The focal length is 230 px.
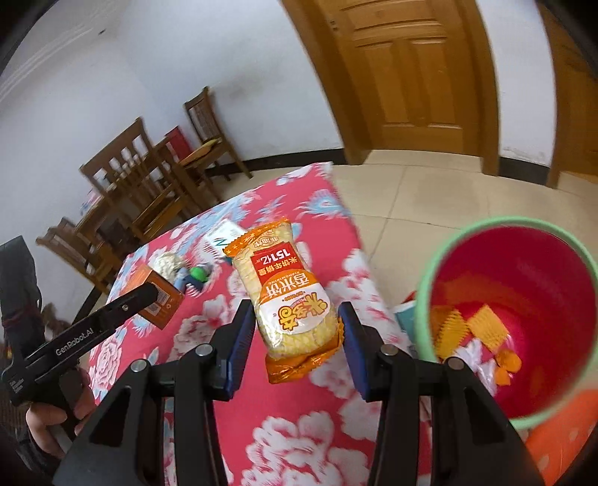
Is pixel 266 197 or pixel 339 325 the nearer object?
pixel 339 325

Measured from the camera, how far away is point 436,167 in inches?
43.40

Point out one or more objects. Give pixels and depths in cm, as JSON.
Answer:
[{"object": "yellow-orange rice-cracker packet", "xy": [288, 299], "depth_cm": 11.1}]

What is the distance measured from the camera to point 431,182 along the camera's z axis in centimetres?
104.7

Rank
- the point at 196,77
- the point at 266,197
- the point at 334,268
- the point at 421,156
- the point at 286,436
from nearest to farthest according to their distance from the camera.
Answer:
the point at 286,436
the point at 334,268
the point at 266,197
the point at 421,156
the point at 196,77

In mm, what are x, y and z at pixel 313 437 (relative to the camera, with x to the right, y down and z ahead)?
(13, 145, 130)

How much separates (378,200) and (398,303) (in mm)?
591

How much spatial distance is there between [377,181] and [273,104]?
0.885 meters

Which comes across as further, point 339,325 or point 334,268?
point 334,268

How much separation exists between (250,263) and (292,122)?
1.567 metres

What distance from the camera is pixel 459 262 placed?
235 millimetres

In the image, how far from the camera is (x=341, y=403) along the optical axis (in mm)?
144

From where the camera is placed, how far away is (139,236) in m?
1.040

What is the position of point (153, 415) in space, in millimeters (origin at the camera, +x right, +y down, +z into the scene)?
(-45, 52, 46)

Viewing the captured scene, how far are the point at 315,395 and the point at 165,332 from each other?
0.747ft

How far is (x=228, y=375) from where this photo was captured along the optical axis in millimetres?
66

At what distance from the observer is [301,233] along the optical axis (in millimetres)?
298

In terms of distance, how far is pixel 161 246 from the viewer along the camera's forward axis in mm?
457
